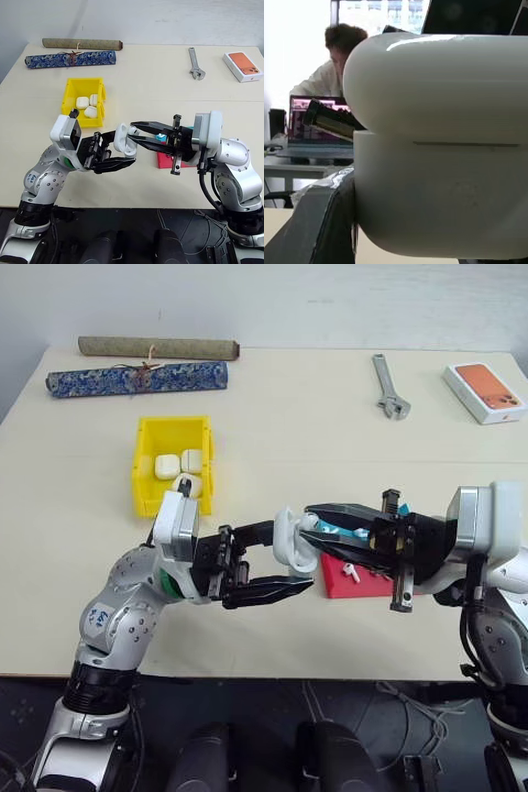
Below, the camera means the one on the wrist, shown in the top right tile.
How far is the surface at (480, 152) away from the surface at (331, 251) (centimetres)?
roughly 3.8 centimetres
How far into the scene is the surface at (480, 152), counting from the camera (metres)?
0.084 metres or so.
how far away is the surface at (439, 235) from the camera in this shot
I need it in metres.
I'd say 0.088 metres.
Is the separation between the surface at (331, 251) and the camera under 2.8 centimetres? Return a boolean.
false
